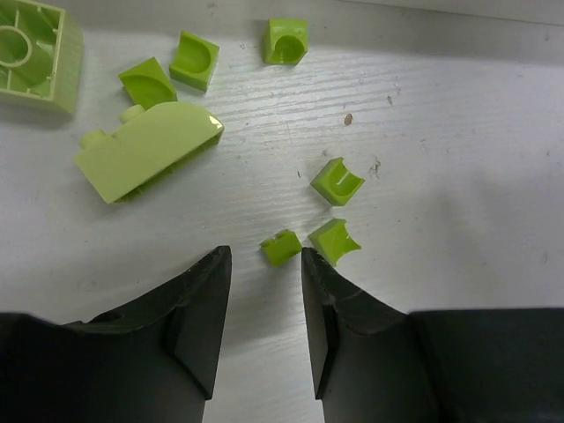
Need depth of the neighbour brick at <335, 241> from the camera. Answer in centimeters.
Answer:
15.5 cm
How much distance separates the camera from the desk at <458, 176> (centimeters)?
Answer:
18.2 cm
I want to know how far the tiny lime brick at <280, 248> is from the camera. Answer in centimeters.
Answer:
15.4 cm
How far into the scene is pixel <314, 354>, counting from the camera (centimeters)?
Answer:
10.2 cm
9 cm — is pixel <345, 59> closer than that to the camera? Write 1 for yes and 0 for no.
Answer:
0
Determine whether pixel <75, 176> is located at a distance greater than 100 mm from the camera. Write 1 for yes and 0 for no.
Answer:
1
